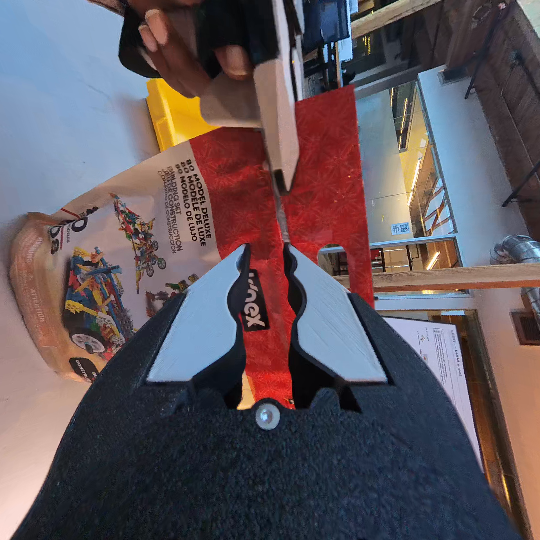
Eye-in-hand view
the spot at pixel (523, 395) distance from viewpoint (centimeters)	267.2
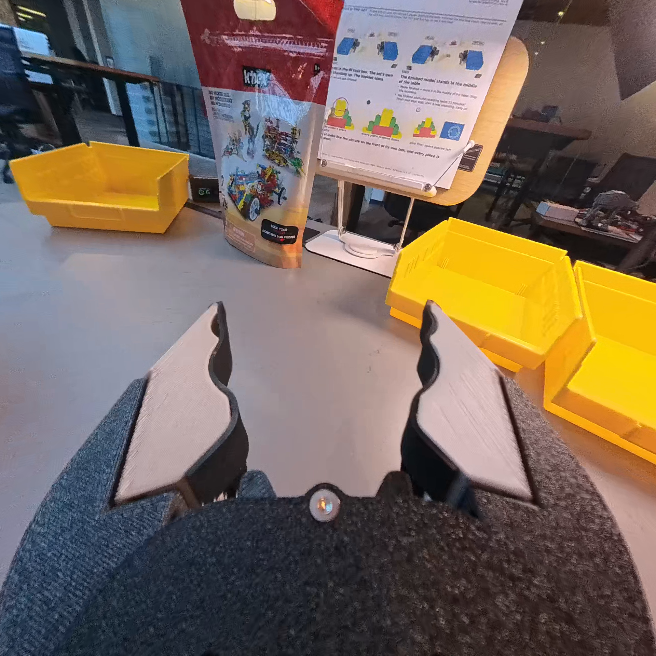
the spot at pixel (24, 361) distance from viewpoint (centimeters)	27.3
